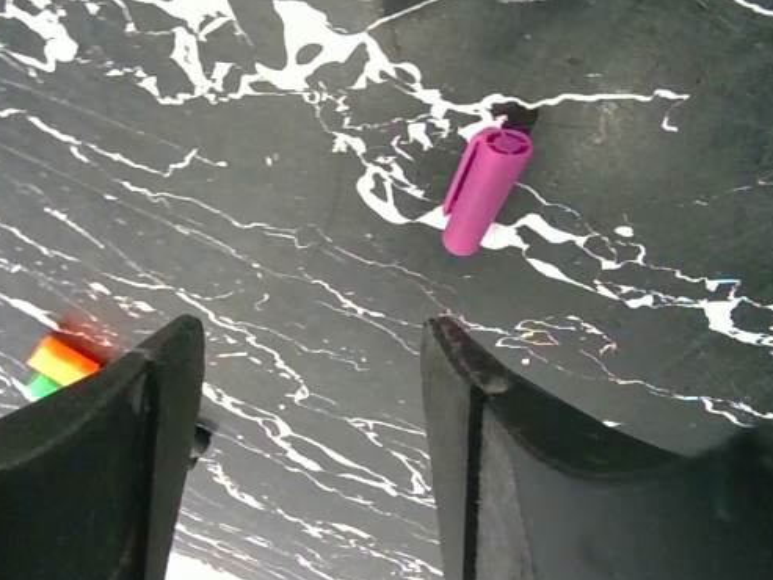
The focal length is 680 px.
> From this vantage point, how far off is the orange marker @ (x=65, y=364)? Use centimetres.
About 35.5 cm
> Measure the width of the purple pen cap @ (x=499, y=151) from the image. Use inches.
About 0.6 in
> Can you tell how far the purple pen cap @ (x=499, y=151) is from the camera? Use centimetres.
About 16.3 cm
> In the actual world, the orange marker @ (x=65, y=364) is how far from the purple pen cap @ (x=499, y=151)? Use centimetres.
About 27.9 cm
